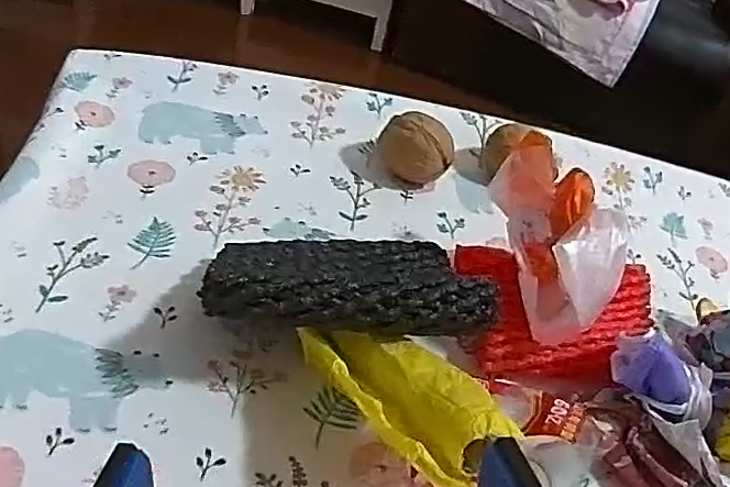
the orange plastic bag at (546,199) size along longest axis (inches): 2.9
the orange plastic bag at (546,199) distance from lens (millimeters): 251
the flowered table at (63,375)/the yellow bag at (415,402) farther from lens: flowered table
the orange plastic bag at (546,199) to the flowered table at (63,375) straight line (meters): 0.192
